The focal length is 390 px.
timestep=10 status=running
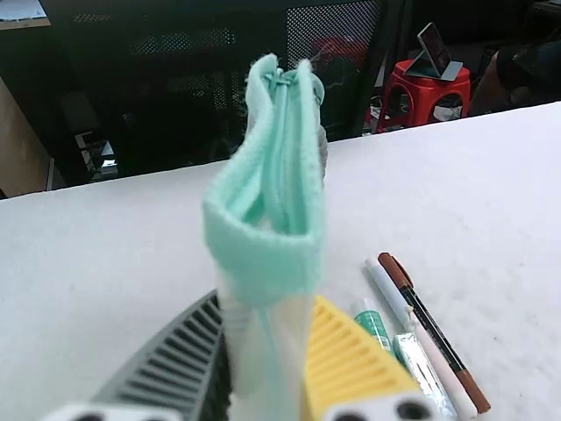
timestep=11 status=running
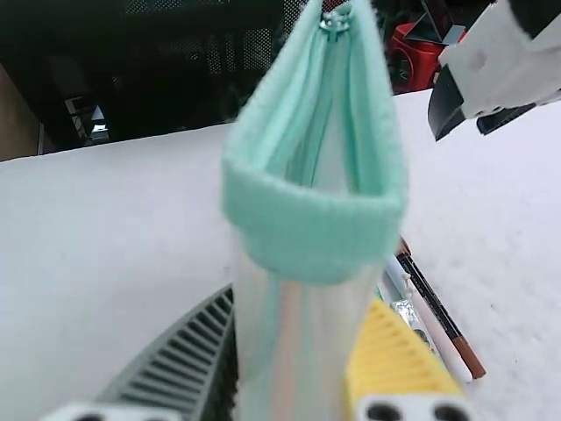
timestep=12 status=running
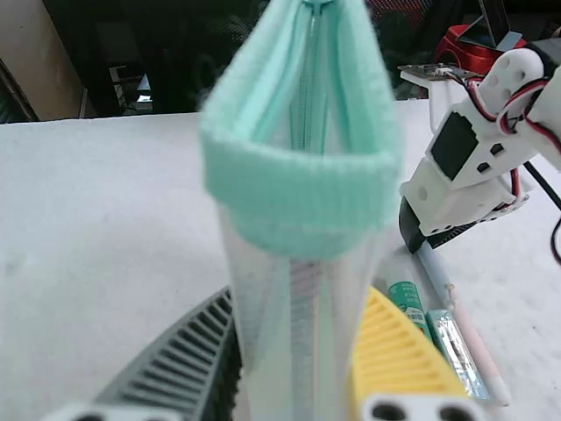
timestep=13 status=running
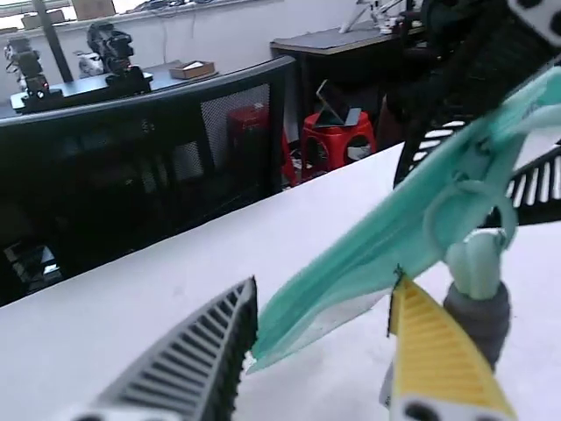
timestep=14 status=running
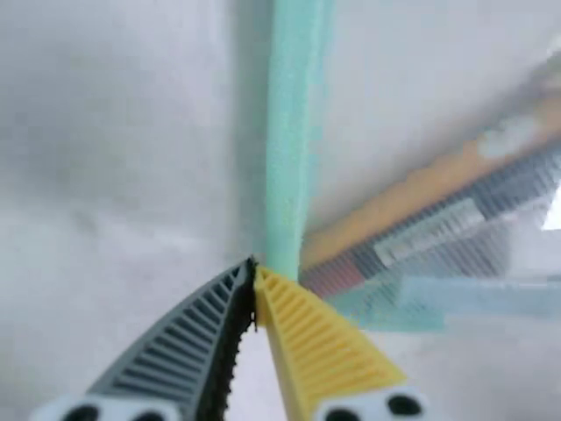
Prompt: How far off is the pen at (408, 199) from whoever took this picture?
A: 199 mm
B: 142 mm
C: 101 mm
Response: B

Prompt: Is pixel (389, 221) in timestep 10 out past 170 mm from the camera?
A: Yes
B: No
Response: A

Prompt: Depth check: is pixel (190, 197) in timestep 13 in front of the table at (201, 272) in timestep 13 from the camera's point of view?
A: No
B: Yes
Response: A

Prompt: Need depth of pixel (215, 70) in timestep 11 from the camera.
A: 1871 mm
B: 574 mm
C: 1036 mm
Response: B

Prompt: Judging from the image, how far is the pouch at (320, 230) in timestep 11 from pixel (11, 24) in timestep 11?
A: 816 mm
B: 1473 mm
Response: B

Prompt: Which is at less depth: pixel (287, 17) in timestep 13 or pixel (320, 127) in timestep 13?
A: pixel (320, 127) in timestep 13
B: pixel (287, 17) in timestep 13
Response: A

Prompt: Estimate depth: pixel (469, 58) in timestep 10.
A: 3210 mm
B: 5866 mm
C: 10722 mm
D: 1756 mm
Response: D

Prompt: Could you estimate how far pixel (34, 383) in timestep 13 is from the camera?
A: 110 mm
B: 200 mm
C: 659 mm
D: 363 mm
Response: D

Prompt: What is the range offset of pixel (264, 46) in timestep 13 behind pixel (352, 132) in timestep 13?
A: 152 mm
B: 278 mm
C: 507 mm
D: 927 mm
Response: C

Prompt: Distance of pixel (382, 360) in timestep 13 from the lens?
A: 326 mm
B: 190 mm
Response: A

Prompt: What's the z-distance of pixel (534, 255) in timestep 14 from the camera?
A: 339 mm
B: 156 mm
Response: B

